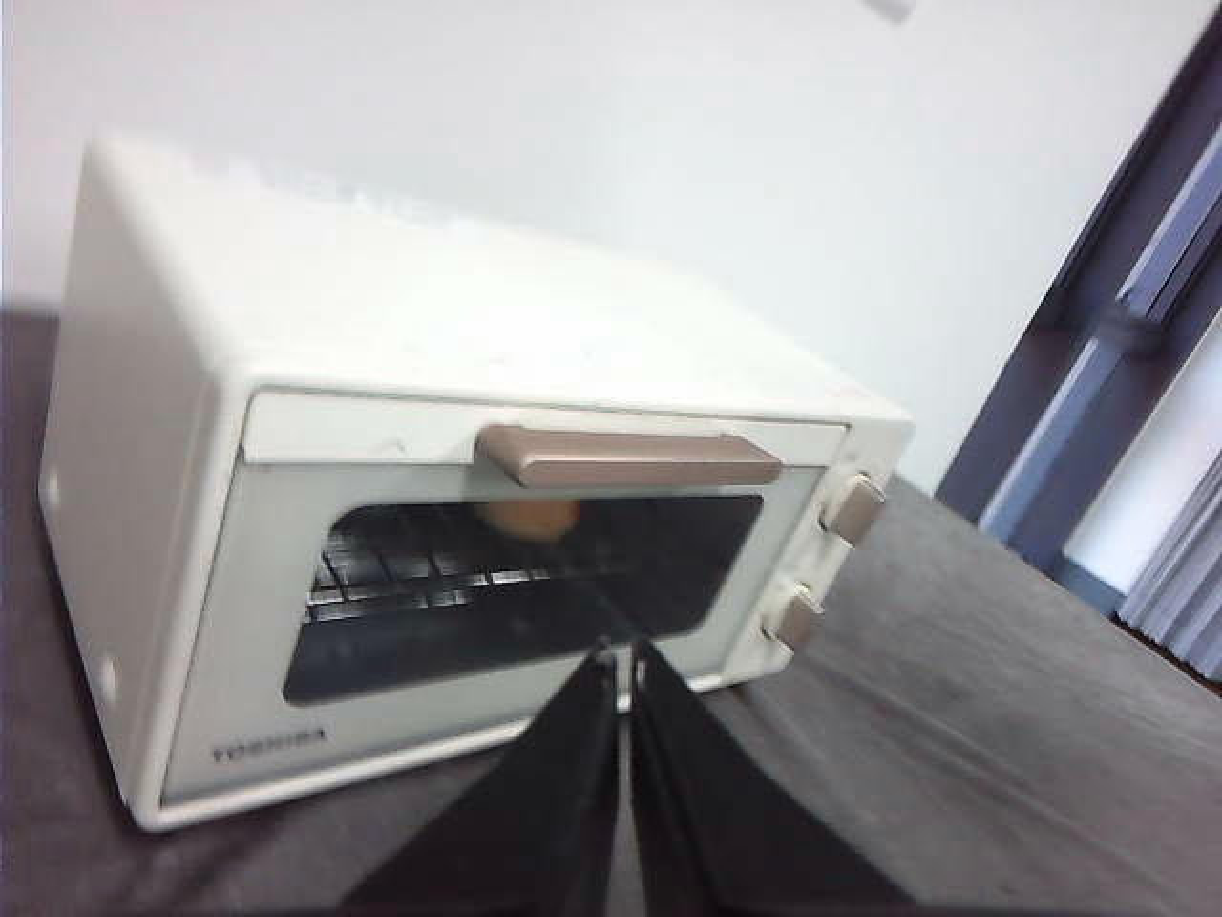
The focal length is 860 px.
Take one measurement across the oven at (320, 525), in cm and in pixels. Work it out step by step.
Real size ≈ 40.0 cm
Opposite edges: (41, 462), (800, 635)
Size in pixels = √((800 - 41)² + (635 - 462)²) = 778 px
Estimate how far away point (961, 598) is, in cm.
83.1
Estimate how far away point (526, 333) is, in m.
0.341
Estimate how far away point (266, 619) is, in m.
0.287
